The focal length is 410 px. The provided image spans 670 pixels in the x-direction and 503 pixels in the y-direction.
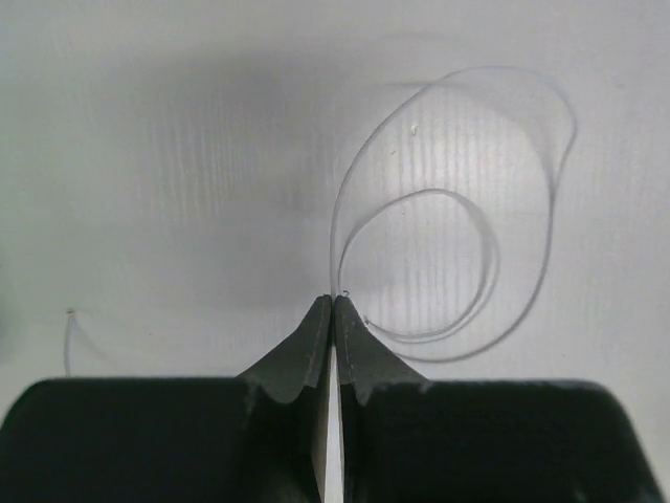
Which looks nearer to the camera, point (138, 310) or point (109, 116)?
point (109, 116)

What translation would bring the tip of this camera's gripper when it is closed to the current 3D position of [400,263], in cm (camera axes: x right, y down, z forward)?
(3.0, -1.5, 3.5)

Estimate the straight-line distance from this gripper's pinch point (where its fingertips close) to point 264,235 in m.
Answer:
0.052

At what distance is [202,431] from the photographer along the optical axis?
3.1cm

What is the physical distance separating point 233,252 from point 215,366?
5.8 centimetres

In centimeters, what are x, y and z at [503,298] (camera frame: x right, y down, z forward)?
(7.6, 1.8, 18.9)

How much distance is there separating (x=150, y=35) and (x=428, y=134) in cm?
11.9

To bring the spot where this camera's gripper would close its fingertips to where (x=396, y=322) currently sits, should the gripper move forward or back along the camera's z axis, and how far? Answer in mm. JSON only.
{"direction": "forward", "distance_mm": 42}

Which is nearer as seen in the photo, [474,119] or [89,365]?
[474,119]

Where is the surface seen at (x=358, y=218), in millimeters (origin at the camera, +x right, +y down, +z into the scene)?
(9, -17, 180)

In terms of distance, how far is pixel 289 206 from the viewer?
0.179 m

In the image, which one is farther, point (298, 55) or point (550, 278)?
point (550, 278)

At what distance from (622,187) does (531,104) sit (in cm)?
5.5

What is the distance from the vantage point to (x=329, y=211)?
179mm

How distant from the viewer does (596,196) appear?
177 mm

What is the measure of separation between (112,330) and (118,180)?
0.071 metres

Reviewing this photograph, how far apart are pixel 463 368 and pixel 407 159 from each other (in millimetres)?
102

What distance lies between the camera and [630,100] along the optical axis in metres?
0.168

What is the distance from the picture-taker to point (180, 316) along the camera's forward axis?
0.191 metres

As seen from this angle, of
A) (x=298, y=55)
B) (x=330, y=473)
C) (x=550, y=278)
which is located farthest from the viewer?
(x=550, y=278)

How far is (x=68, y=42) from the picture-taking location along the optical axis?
0.163m

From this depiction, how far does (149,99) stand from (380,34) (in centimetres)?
9.8

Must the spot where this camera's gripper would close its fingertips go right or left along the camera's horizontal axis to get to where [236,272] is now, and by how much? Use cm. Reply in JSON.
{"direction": "left", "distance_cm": 4.4}

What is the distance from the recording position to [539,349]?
19.5 cm

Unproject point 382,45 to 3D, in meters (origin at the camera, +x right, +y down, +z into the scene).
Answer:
(0.018, -0.085, 0.163)

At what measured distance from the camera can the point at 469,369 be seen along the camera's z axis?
19.8 centimetres

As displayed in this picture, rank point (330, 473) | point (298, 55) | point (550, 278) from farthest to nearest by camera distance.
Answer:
point (550, 278)
point (298, 55)
point (330, 473)
